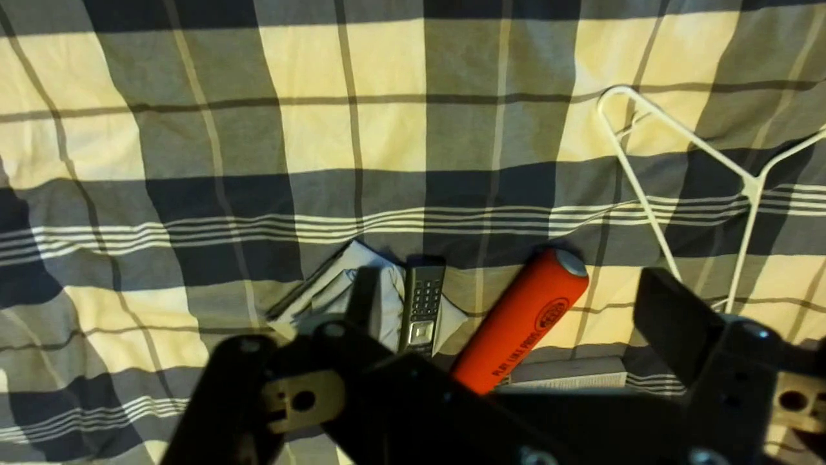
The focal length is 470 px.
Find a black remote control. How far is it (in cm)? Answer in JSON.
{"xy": [426, 268], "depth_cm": 60.2}
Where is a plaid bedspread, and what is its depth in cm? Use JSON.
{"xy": [239, 133], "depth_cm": 51.2}
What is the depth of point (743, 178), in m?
0.557
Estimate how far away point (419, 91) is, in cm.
49.0
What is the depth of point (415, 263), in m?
0.603
